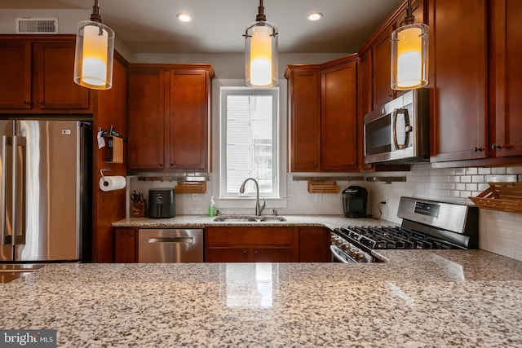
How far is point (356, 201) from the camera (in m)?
3.363
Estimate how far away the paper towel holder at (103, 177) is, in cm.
276.6
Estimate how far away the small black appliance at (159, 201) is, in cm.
327.1
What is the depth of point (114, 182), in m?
2.768
